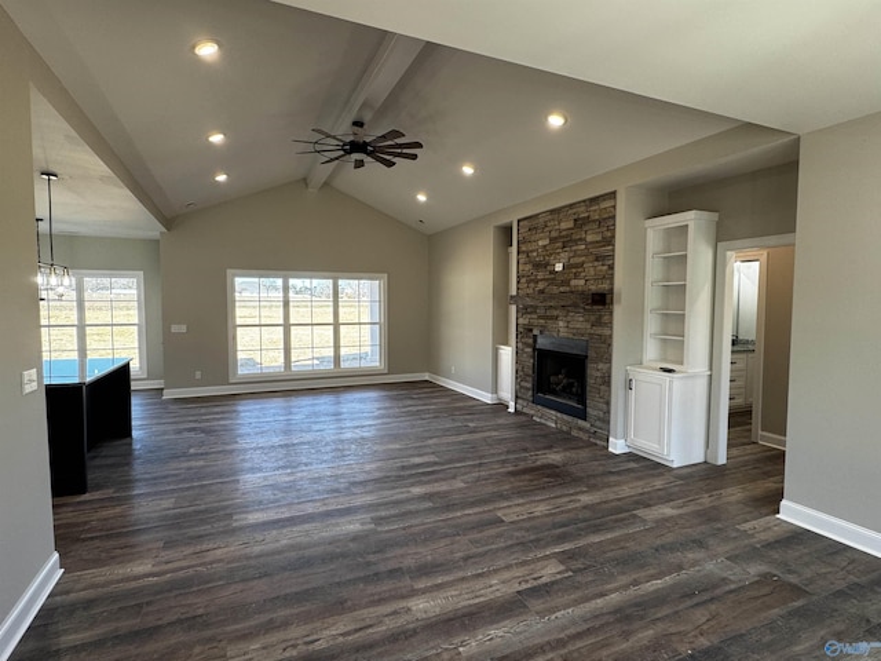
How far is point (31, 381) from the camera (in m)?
2.35
